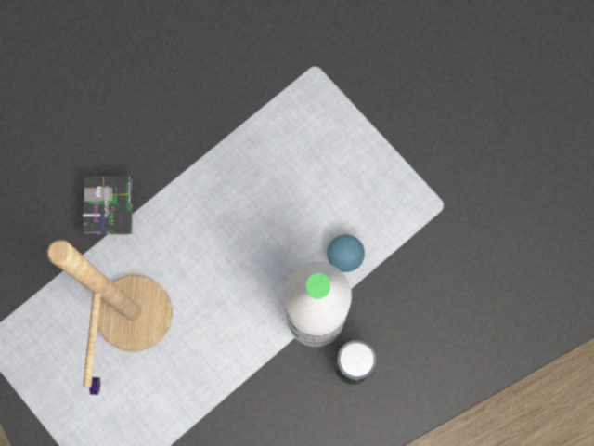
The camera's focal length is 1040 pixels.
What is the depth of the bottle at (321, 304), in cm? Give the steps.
Physical size ≈ 8.3 cm
Edges: (285, 304), (349, 304)
Size in pixels = 349 - 285 = 64 px
Distance from the camera = focal length · physical size / size in pixels = 1040 · 8.3 / 64 = 134.9 cm
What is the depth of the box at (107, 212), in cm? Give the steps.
Physical size ≈ 9.1 cm
Edges: (107, 176), (107, 234)
Size in pixels = 234 - 176 = 58 px
Distance from the camera = focal length · physical size / size in pixels = 1040 · 9.1 / 58 = 163.2 cm
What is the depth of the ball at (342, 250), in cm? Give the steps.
Physical size ≈ 5.5 cm
Edges: (330, 242), (361, 262)
Size in pixels = √((361 - 330)² + (262 - 242)²) = 37 px
Distance from the camera = focal length · physical size / size in pixels = 1040 · 5.5 / 37 = 154.6 cm
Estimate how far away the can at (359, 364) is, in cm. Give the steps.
Physical size ≈ 5.1 cm
Edges: (338, 354), (371, 371)
Size in pixels = √((371 - 338)² + (371 - 354)²) = 37 px
Distance from the camera = focal length · physical size / size in pixels = 1040 · 5.1 / 37 = 143.4 cm
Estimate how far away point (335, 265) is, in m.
1.552
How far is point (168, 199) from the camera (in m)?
1.617
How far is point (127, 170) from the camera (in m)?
1.629
